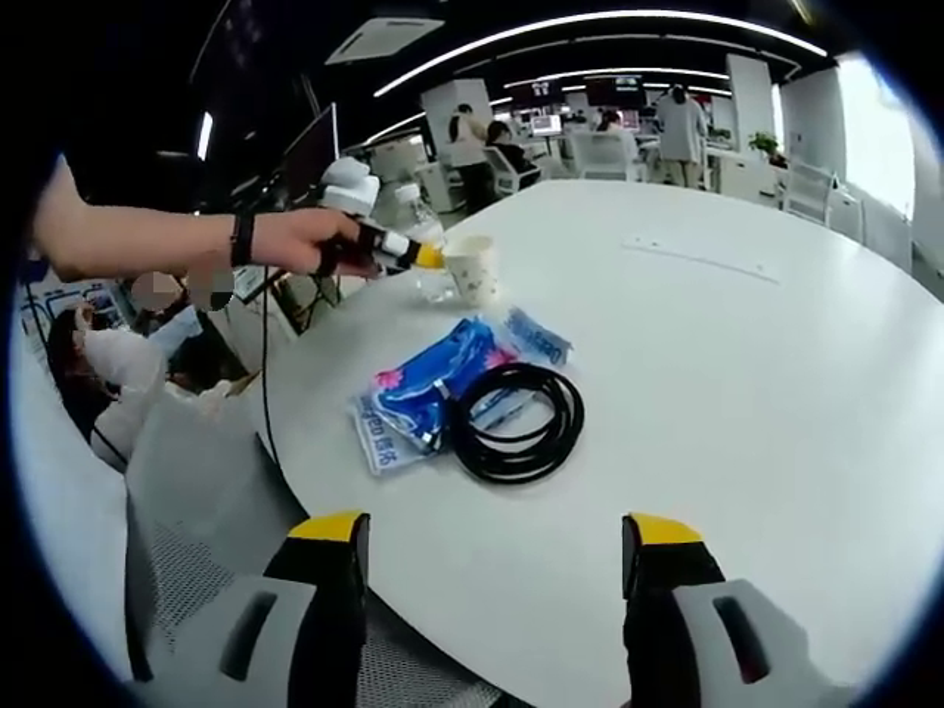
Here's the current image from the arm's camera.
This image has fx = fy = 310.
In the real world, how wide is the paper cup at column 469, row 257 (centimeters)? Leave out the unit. 5.5
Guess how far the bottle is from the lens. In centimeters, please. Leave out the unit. 37.5
